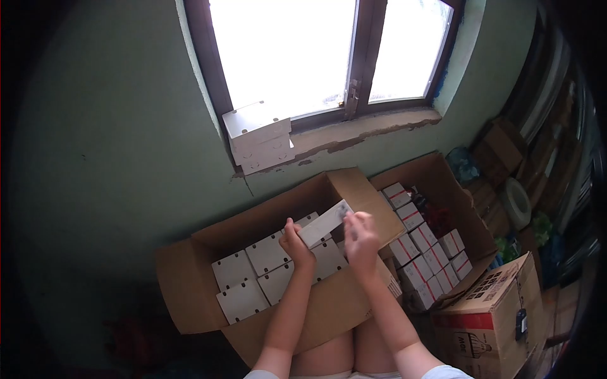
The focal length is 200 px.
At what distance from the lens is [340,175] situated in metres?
0.609

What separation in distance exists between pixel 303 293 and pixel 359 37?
0.623m

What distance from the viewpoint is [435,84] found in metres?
0.572

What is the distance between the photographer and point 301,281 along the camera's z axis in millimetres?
394

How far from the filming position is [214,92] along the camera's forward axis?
1.156 ft

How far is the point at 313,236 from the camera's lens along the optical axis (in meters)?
0.408

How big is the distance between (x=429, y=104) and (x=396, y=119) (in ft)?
0.783

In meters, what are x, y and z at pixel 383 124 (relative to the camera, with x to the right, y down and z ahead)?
(0.240, -0.223, 0.575)

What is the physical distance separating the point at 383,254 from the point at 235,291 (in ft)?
1.746

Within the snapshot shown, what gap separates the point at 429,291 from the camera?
644mm

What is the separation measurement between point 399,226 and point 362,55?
0.510 metres

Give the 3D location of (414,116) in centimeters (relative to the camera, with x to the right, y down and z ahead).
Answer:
(39.2, -28.5, 61.1)

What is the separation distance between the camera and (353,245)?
1.251 ft

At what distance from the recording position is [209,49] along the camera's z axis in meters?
0.267

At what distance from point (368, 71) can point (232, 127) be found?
398 millimetres

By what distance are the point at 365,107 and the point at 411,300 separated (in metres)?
0.801

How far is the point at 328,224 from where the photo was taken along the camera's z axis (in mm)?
422

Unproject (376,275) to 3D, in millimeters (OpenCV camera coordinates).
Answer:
(138, 170, 357)
